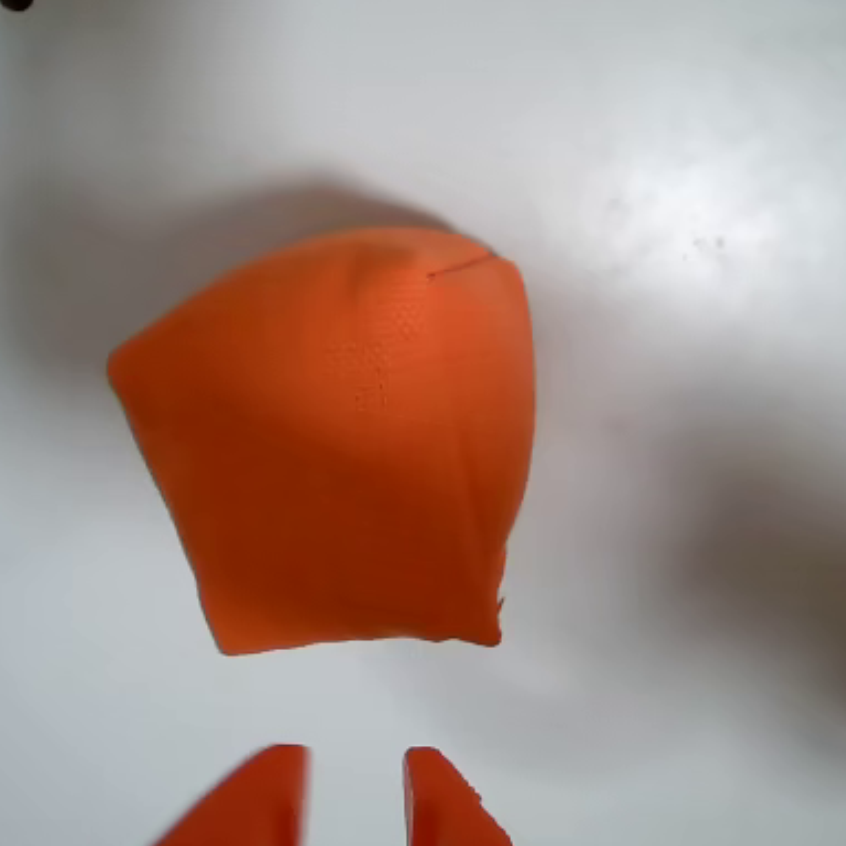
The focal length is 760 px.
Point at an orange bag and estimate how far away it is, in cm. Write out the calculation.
Position in the image: (339, 447)
Endpoints: (316, 239), (333, 641)
Size in the image = √((333 − 316)² + (641 − 239)²) = 402 px
True size ≈ 6.2 cm
Depth = focal length × true size ÷ size in the image = 760 × 6.2 ÷ 402 = 11.7 cm
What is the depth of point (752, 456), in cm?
16.2
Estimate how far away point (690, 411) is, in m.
0.162
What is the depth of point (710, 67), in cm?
14.2
